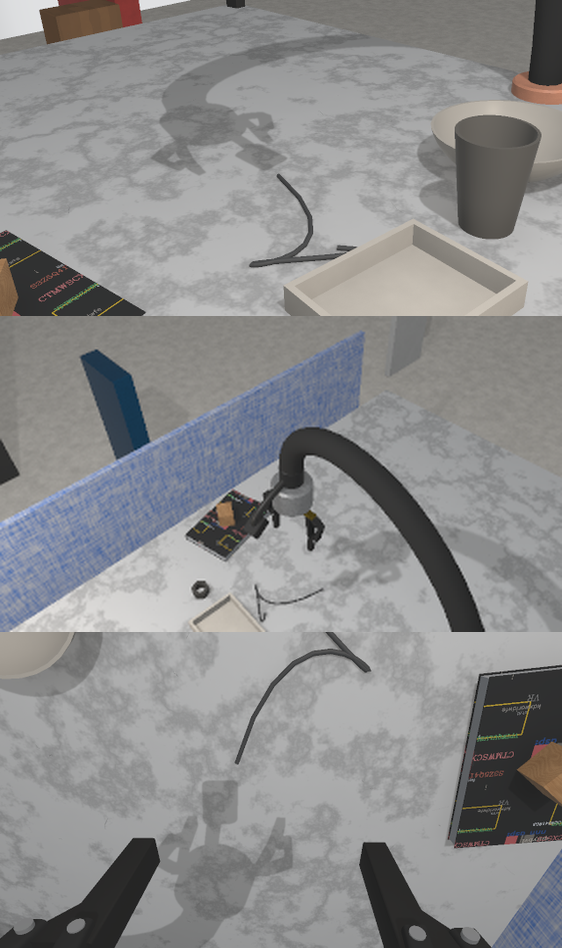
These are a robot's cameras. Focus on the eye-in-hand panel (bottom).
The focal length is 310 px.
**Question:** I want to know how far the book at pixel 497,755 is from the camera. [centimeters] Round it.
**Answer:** 32 cm

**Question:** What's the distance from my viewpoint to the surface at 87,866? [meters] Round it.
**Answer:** 0.43 m

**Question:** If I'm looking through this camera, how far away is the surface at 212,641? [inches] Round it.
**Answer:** 11 in

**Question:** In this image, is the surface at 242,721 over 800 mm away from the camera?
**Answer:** no

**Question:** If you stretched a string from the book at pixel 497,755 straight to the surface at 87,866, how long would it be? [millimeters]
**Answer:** 533 mm

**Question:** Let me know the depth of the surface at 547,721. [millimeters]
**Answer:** 306 mm

